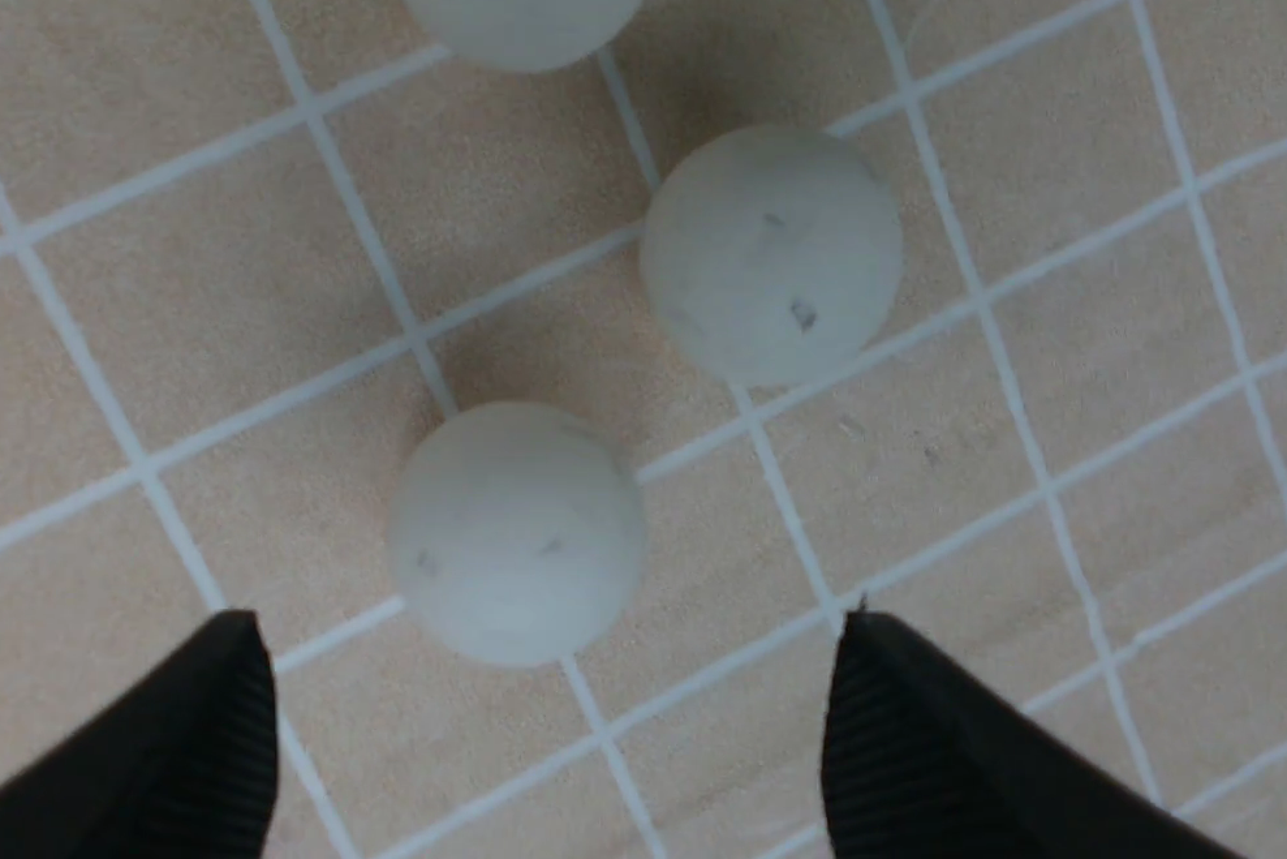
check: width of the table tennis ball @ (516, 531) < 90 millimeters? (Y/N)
Y
